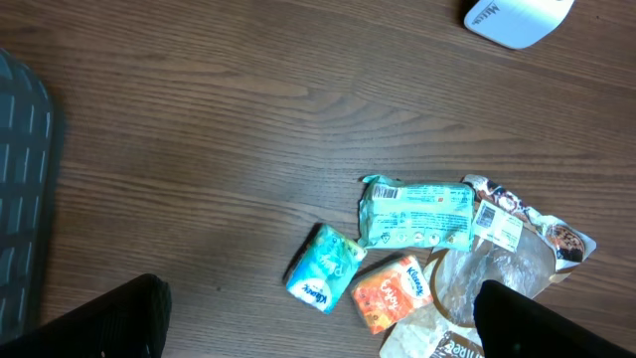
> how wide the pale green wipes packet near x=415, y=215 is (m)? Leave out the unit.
0.064
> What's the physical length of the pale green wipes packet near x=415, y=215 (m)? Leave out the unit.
0.115
